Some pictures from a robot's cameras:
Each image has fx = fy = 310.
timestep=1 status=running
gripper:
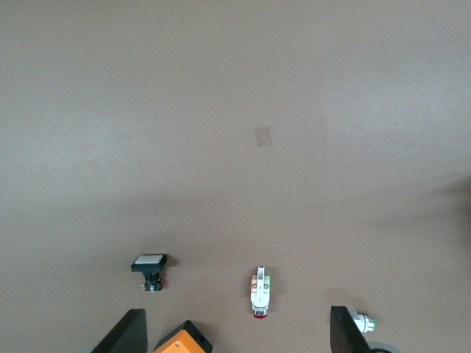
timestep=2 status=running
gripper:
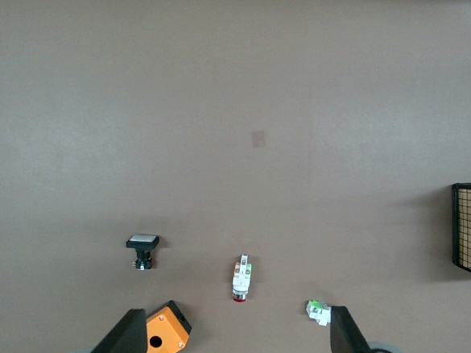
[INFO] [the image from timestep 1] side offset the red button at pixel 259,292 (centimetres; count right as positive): 1
